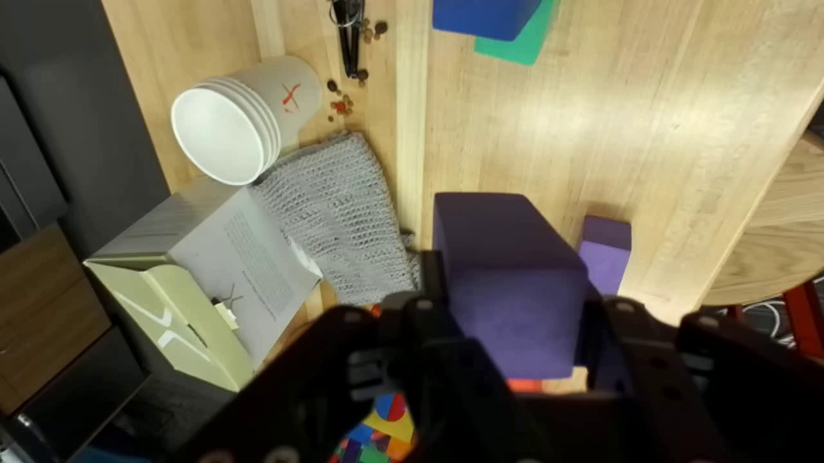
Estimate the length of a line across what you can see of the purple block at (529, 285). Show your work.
Real size ≈ 3.8 cm
Edges: (447, 285), (588, 285)
Apparent size = 588 - 447 = 141 px
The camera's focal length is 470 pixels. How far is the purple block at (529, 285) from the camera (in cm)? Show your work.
Depth = focal length · real size / apparent size = 470 · 3.8 / 141 = 12.7 cm
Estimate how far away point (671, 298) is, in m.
0.420
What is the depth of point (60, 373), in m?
2.521
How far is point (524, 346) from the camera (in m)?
0.133
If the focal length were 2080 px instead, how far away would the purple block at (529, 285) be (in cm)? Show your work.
Depth = focal length · real size / apparent size = 2080 · 3.8 / 141 = 56.1 cm
